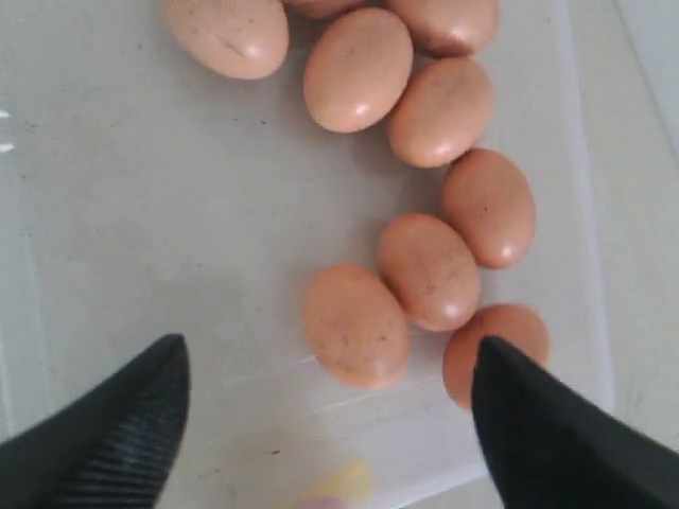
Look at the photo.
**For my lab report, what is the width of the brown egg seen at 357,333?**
4.0 centimeters

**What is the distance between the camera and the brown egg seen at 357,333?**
20.9 centimeters

